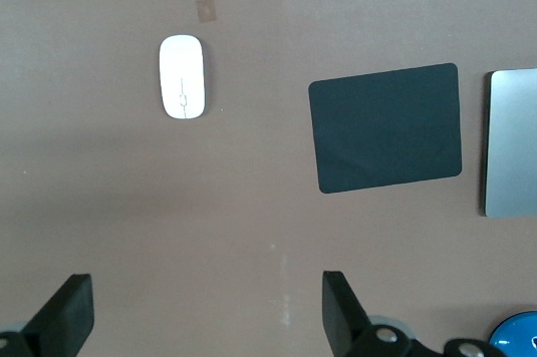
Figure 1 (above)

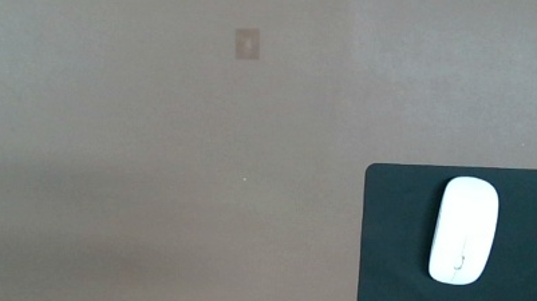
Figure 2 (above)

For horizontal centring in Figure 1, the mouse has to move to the right.
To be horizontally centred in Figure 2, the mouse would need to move left.
